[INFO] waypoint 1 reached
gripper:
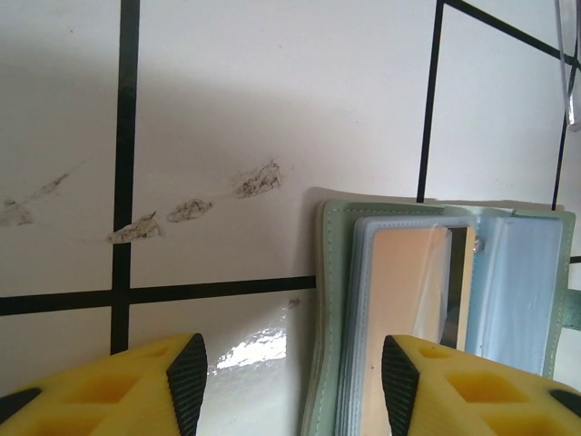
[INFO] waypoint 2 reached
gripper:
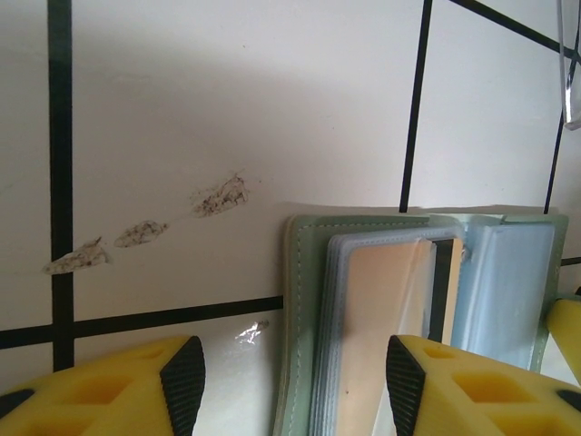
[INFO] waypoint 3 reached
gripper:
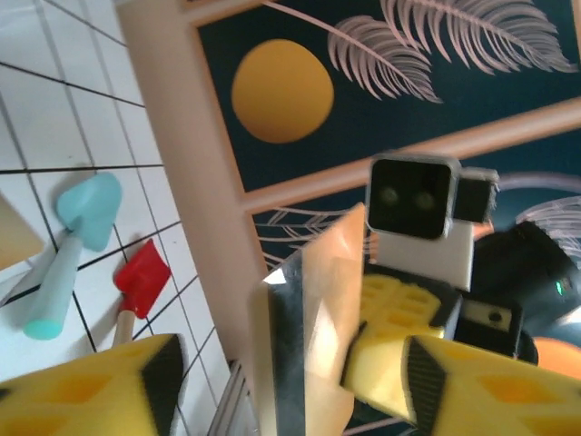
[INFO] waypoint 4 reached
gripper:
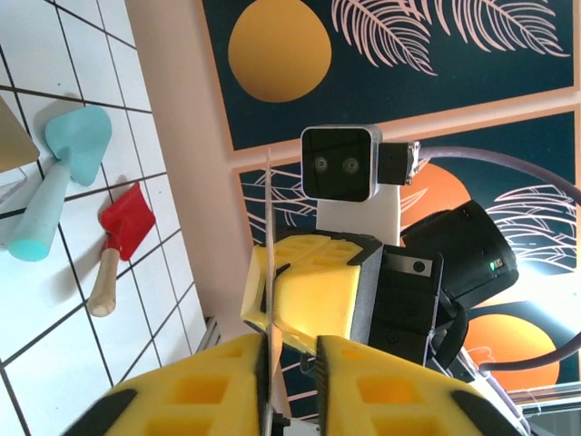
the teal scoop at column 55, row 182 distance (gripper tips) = 30.7 cm
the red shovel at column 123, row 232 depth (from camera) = 42.0 cm
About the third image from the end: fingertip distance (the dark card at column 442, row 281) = 6.3 cm
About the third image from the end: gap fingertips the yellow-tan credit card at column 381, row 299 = 3.3 cm
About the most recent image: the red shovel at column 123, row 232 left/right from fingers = 19.8 cm to the left
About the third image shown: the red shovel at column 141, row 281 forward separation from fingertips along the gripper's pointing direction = 28.8 cm
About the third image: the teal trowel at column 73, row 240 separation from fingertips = 32.1 cm
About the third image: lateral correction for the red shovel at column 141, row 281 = 18.3 cm to the left
